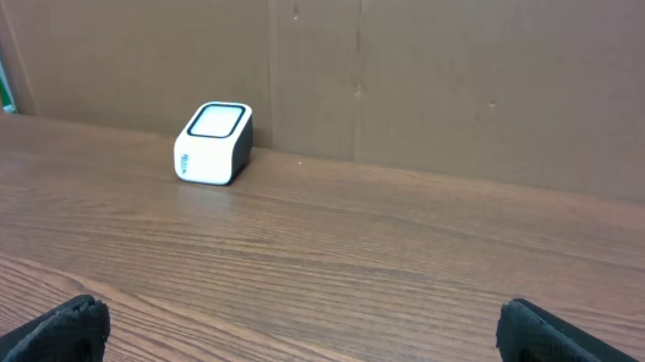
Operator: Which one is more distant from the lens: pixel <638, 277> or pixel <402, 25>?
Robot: pixel <402, 25>
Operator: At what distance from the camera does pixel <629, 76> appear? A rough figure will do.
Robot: 19 inches
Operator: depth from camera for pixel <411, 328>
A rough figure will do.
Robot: 13 inches
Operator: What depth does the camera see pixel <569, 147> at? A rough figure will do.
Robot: 22 inches
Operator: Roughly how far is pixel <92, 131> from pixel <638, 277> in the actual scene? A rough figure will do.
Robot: 35 inches
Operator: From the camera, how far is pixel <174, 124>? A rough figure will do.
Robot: 30 inches
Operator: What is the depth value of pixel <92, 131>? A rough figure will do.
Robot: 30 inches
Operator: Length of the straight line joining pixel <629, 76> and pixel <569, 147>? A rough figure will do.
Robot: 4 inches
